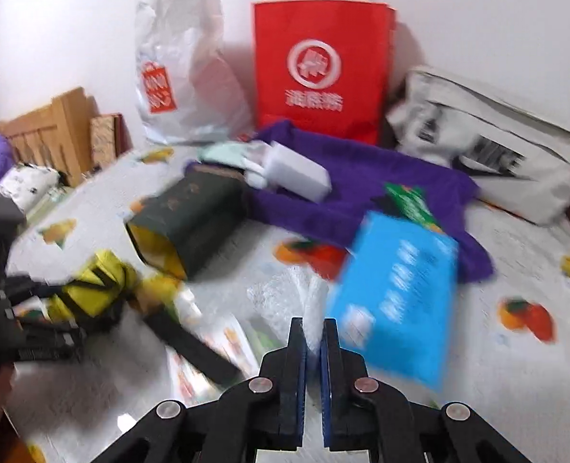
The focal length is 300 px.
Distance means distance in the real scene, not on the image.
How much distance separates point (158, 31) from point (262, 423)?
563 mm

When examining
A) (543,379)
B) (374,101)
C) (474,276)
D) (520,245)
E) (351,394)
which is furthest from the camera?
(374,101)

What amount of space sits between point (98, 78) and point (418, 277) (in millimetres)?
1062

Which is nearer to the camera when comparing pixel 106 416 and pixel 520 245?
pixel 106 416

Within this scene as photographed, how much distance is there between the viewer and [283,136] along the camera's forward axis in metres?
0.492

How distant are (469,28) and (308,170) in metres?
0.435

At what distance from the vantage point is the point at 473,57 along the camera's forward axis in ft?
1.324

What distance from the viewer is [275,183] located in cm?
36.0

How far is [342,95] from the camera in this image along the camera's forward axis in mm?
448

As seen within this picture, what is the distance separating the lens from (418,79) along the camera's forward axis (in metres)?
0.393

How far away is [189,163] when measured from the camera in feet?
1.238

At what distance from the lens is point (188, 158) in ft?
1.671

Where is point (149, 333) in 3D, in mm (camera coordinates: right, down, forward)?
(-125, 90, 237)

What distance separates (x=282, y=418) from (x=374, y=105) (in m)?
0.478

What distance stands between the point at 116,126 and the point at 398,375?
991 millimetres

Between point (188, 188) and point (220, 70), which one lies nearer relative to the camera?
point (188, 188)

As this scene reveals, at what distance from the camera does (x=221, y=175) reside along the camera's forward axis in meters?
0.323

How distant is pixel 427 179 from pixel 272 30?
35.9 centimetres

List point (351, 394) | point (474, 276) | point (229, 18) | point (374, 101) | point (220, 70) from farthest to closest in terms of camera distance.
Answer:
point (229, 18), point (220, 70), point (374, 101), point (474, 276), point (351, 394)

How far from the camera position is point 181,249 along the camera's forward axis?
257 millimetres

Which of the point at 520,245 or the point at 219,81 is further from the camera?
the point at 219,81

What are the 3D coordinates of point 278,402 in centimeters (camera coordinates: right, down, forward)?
(-0.3, 4.7, 7.1)

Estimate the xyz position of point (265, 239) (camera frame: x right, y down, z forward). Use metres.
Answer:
(-0.022, 0.009, 0.333)
